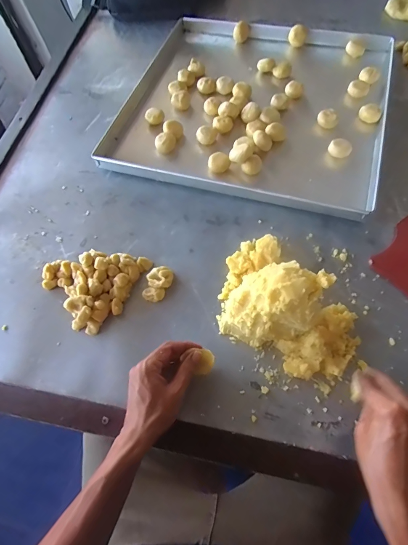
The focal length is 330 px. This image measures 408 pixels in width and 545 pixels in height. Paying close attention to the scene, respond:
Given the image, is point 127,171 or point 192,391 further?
point 127,171

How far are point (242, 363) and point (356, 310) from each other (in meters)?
0.189

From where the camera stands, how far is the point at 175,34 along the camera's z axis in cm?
80.5

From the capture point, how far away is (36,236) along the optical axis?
592mm

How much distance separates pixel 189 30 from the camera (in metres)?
0.835

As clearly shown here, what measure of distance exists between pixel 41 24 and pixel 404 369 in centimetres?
171.0

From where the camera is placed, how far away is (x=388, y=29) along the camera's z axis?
782 mm

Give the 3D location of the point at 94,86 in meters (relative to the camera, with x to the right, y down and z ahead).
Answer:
(-0.249, -0.425, 0.763)

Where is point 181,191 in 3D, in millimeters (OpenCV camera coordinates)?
(-41, -149, 617)

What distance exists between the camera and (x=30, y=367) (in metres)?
0.486

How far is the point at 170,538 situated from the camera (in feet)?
1.515

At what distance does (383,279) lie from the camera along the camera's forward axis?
0.515 m

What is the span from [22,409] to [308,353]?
0.403 metres

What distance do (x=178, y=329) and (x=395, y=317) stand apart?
0.318 metres

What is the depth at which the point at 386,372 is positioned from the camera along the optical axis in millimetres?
452

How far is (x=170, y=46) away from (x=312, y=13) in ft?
1.288

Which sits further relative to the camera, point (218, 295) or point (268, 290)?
point (218, 295)

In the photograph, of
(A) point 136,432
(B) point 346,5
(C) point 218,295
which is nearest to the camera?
(A) point 136,432

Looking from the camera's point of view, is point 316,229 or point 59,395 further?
point 316,229

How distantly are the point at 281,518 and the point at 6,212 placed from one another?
2.260 ft

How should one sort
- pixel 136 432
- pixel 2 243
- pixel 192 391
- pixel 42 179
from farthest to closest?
pixel 42 179
pixel 2 243
pixel 192 391
pixel 136 432

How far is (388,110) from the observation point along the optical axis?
64.8cm

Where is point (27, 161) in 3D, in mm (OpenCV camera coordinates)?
(-358, -226, 678)
